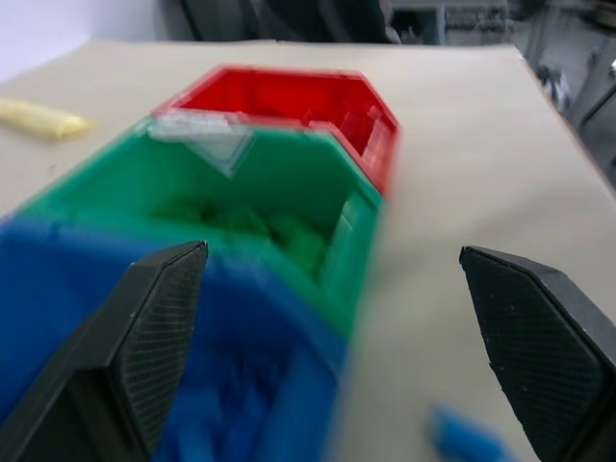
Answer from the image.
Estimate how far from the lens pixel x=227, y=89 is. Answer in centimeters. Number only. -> 34.9
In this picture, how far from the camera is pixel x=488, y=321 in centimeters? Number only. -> 8.8
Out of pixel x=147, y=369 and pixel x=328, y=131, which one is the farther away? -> pixel x=328, y=131
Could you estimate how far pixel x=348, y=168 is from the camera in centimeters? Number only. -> 24.2
